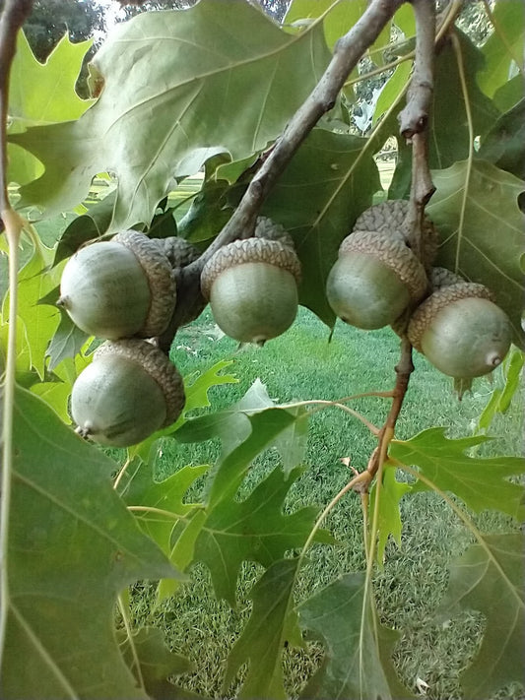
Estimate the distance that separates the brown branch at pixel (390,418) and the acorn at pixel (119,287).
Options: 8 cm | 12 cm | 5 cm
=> 8 cm
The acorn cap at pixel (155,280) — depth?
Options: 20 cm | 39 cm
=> 20 cm
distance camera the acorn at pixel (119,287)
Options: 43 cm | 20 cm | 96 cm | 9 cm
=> 20 cm
